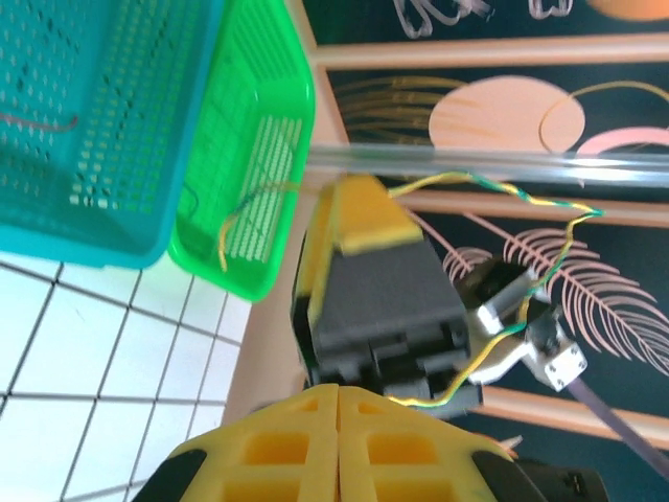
Input: Depth reading at the green basket at (261, 63)?
Output: approx. 62.1 cm
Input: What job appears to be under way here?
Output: It looks like two grippers are handling a yellow-green wire near the baskets, perhaps to sort it.
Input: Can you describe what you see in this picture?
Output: Yellow gripper fingers point toward a black and yellow gripper holding a yellow-green wire, with a teal basket and a green basket on a white tiled surface to the left and a dark patterned backdrop to the right.
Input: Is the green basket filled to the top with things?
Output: No, it's nearly empty.
Input: I want to know how far the spot at pixel (602, 436) is from the camera.
Output: approx. 61.0 cm
